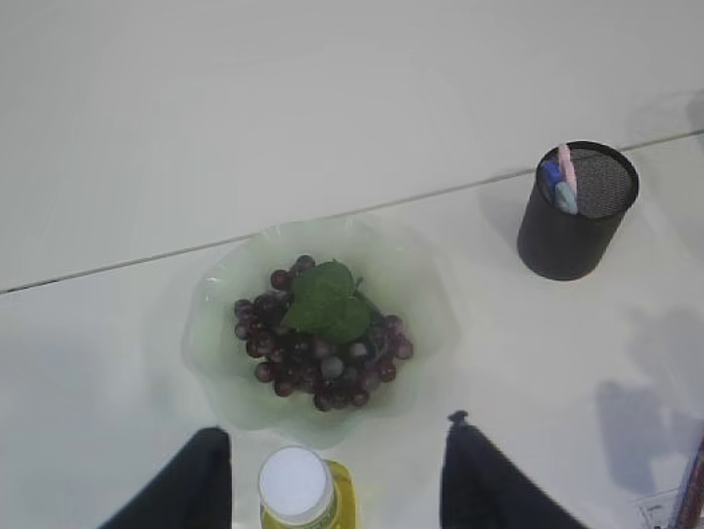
the yellow bottle at (307, 508) side relative to gripper (left/right): Left
range to the yellow bottle at (307, 508): 13.9 in
